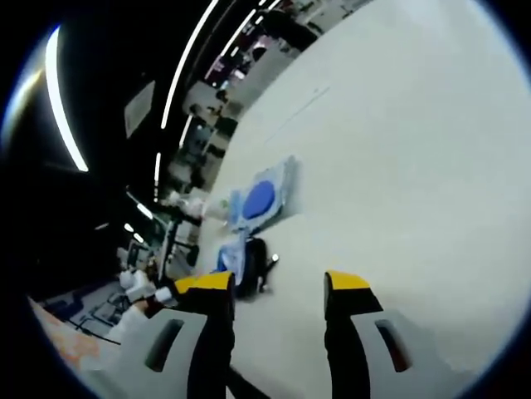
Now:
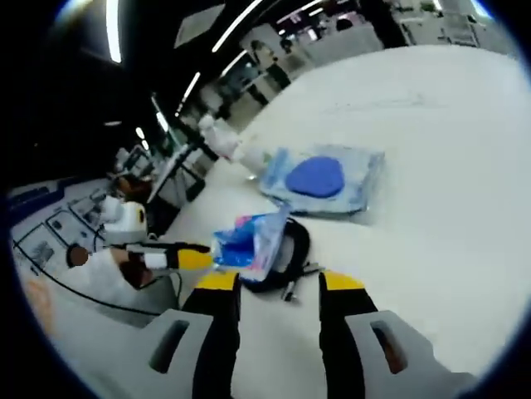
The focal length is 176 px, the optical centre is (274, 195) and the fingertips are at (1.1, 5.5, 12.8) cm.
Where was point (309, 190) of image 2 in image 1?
[256, 212]
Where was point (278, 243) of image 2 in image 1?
[241, 256]
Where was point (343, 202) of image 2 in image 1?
[274, 207]
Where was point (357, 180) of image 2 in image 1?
[279, 186]
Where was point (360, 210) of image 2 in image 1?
[282, 206]
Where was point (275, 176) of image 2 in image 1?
[236, 214]
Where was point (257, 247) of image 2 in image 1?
[230, 264]
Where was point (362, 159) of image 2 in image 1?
[281, 167]
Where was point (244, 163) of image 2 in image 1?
[210, 215]
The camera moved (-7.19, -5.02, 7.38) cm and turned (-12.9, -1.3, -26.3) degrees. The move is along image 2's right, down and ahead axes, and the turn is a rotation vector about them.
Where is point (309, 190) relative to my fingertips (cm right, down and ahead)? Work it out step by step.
In image 1: (256, 212)
Lens distortion: small
Without the rotation = (256, 212) rotated by (12.9, 1.3, 26.3) degrees = (263, 165)
Disparity in x = 263 - 309 = -46 px
Pixels from centre = 263 - 274 = -11 px
Depth = (focal length · move right - pixels from centre · move ahead) / disparity = (176 · (-7.19) - (-11) · 7.38) / (-46) = (-1265.44 - (-81.18)) / (-46) = -1184.26 / (-46) = 25.7 cm
Right of the camera = (x - centre x) · depth / focal length = (309 - 274) · 25.7 / 176 = 5.1 cm
Down from the camera = (y - centre y) · depth / focal length = (190 - 195) · 25.7 / 176 = -0.7 cm
Offset = (right, down, depth) - fingertips = (5.1, -0.7, 25.7) - (1.1, 5.5, 12.8) = (4.0, -6.2, 12.9) cm
Is that point where the fingertips would close? no
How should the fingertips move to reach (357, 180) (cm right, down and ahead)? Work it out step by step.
In image 1: (279, 186)
Lens distortion: too large to triangulate
Depth by eye ≈ 21.0 cm
Right of the camera ≈ 10.7 cm
Down from the camera ≈ -1.9 cm
Offset = (right, down, depth) - fingertips = (10.7, -1.9, 21.0) - (1.1, 5.5, 12.8) = (9.6, -7.4, 8.2) cm
Is that point where the fingertips would close? no
